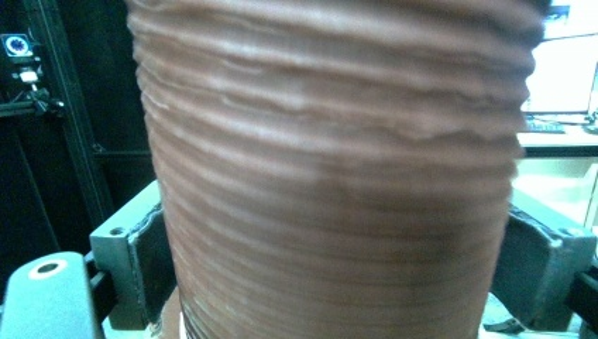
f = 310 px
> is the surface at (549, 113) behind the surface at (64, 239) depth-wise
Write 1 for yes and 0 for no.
1
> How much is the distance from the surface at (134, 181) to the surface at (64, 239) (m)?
0.34 m
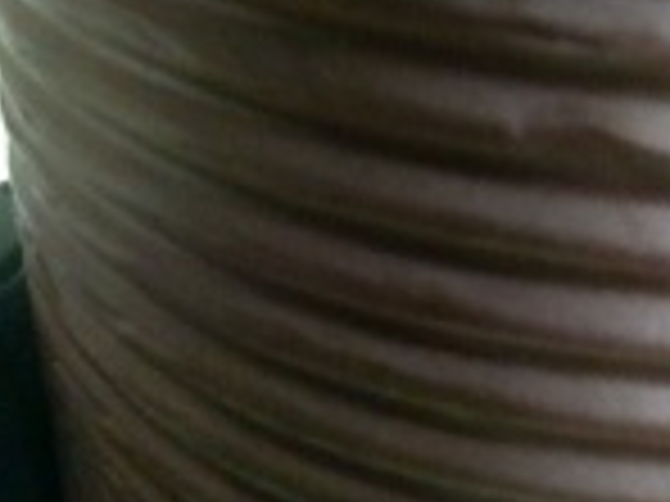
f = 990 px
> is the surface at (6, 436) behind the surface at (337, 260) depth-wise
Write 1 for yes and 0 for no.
1
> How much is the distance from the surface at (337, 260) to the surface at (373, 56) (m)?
0.01 m
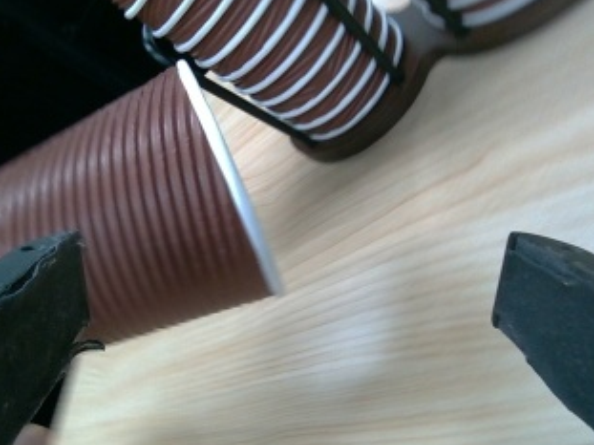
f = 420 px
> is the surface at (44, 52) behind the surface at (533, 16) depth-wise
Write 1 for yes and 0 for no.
1
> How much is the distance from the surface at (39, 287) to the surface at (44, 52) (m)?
1.44 m
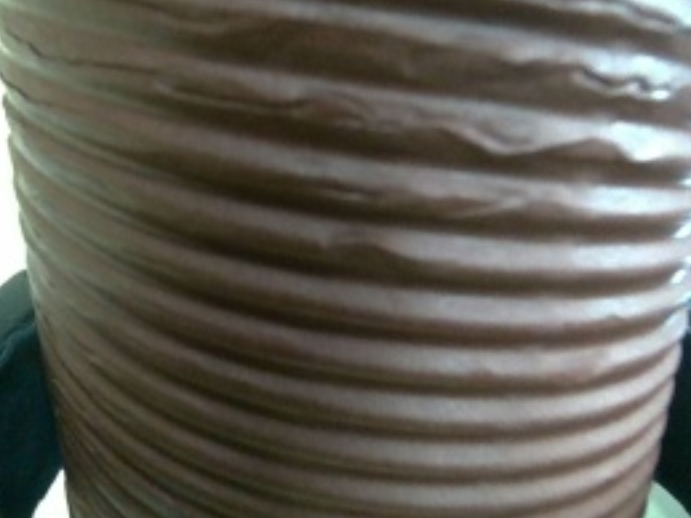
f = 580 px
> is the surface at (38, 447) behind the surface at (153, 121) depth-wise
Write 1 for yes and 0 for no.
1
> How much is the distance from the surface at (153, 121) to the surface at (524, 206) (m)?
0.03 m
